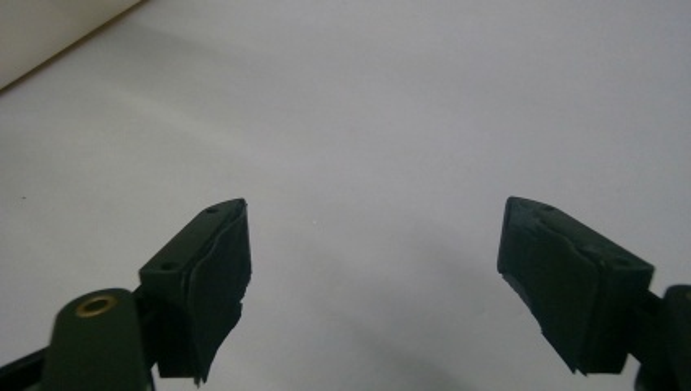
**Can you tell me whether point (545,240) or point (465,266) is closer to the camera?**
point (545,240)

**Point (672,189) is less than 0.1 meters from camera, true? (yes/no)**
No

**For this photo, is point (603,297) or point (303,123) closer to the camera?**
point (603,297)

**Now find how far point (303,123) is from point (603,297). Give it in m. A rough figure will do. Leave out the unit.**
0.19

